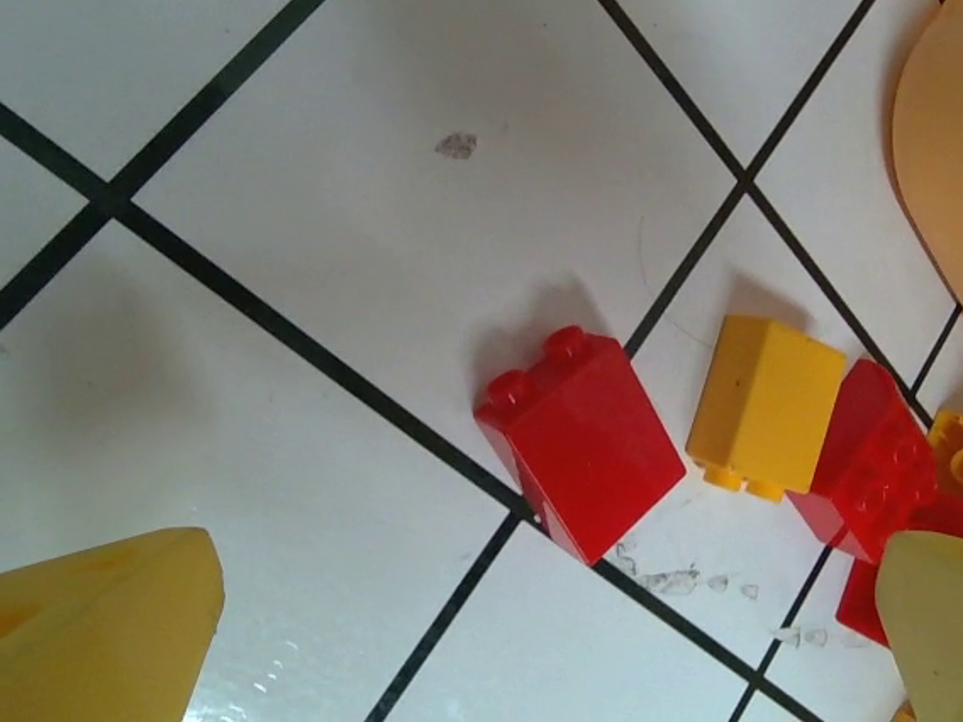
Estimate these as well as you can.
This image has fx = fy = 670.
Were the wrist camera rolled upside down about its lens axis, would the yellow block near (773,378) show up to the left or right of the red block near (570,424)? -> left
From the camera's perspective, is 'to the left of the red block near (570,424)' a wrong description of where the yellow block near (773,378) is? -> yes
